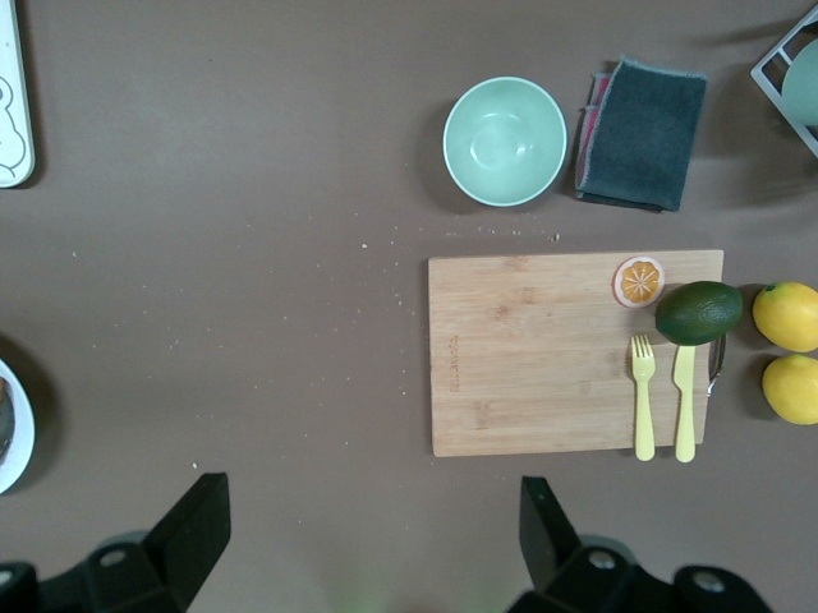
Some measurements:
the green bowl @ x=504, y=134 separation from fingertips	43.6 centimetres.
forward fingertip travel left to the cutting board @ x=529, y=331	39.4 centimetres.
the cutting board horizontal side vs hand	Right.
